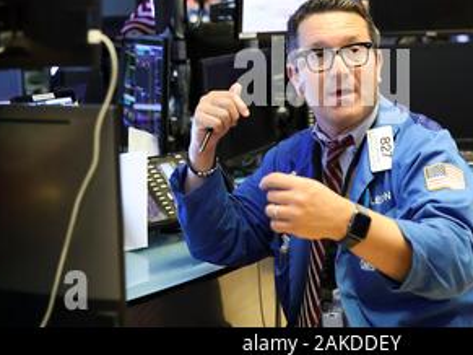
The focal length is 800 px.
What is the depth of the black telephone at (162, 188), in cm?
225.8
